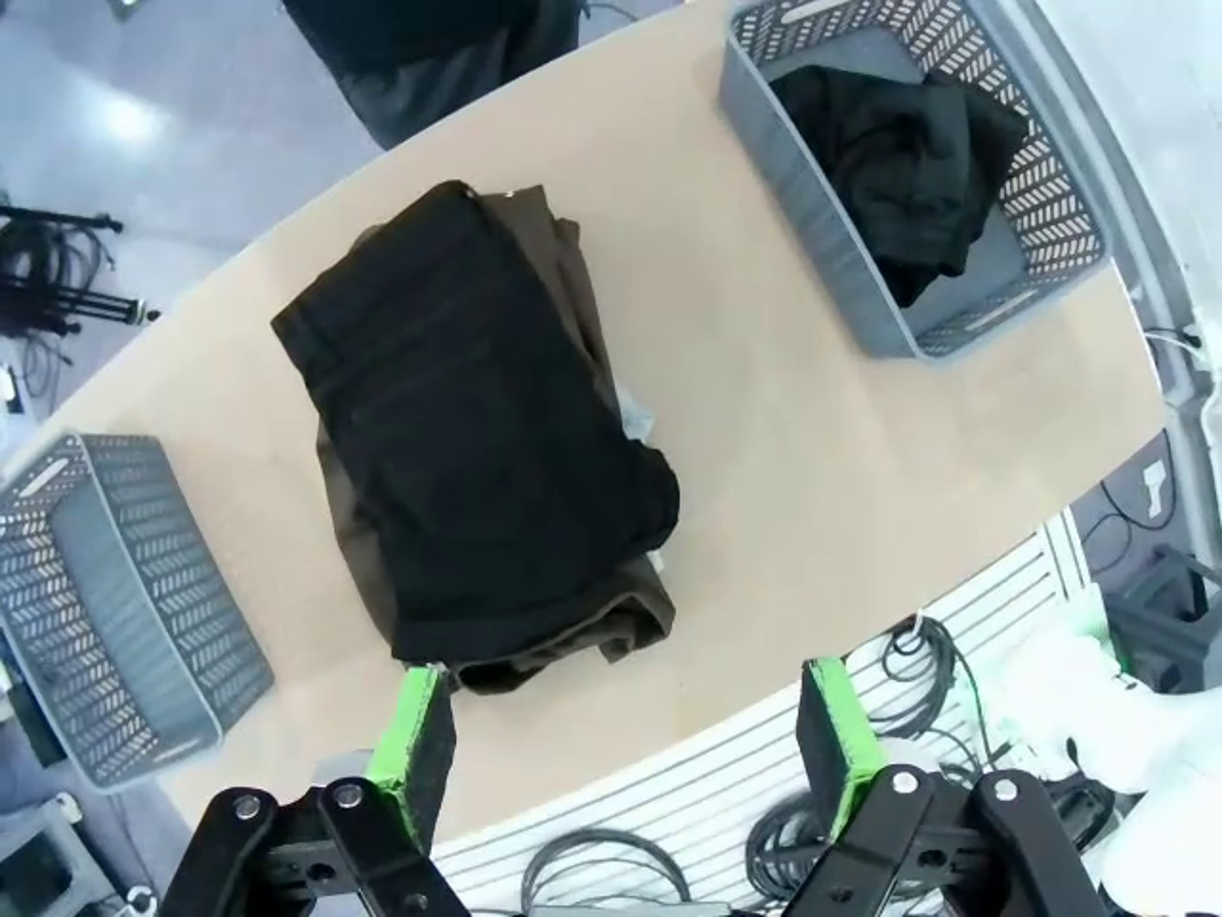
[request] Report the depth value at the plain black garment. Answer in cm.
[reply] 47 cm
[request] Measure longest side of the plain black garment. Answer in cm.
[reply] 31 cm
